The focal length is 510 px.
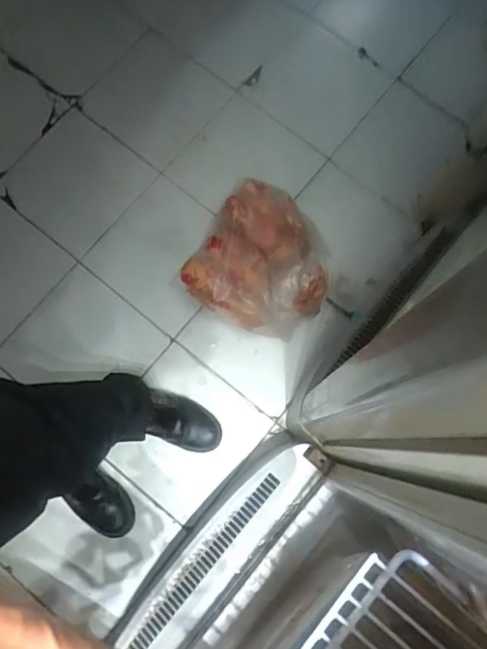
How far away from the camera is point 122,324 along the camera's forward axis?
1.182m

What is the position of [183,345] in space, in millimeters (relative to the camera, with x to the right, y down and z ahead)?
(-142, 49, 1206)

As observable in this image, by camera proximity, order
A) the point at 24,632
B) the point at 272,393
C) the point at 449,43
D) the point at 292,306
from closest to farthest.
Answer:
the point at 24,632, the point at 292,306, the point at 272,393, the point at 449,43

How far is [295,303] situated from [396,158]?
0.811m

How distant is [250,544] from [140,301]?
857 mm

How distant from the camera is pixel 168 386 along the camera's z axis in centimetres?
118.7

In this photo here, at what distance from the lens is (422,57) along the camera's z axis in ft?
4.823

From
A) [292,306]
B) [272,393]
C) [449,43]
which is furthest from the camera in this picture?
[449,43]

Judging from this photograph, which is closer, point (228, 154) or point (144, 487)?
point (144, 487)

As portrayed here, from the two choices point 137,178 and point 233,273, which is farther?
point 137,178

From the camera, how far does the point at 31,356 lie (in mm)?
1169

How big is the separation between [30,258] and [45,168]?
237 mm

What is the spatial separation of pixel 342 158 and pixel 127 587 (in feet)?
4.248

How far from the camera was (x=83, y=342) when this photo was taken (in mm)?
1167

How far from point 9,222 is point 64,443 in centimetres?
90.0

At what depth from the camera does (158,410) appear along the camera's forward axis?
1.066 meters

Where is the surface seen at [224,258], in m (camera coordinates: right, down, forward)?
(-0.040, -0.143, 1.090)

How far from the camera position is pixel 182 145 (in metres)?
1.284

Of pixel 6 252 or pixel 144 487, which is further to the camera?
pixel 6 252

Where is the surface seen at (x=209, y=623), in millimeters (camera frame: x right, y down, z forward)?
(-50, 441, 749)

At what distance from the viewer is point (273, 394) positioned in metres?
1.251

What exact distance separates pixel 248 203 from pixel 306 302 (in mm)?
242

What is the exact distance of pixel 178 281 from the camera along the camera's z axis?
1447 mm
